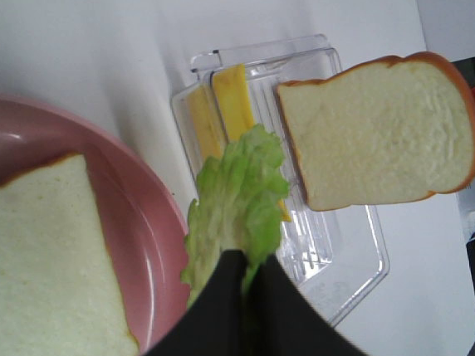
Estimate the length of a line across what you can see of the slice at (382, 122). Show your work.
Real size ~ 10.1 cm
Opposite edges: (367, 62), (402, 201)
Size in pixels = sqrt((402 - 367)**2 + (201 - 62)**2) = 143 px
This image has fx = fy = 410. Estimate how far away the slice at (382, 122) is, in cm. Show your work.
Depth = focal length * real size / size in pixels = 410 * 10.1 / 143 = 29.0 cm
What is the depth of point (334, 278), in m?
0.351
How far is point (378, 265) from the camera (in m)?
0.343
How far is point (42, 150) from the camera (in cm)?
20.0
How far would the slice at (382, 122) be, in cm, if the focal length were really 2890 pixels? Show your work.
Depth = focal length * real size / size in pixels = 2890 * 10.1 / 143 = 204.1 cm
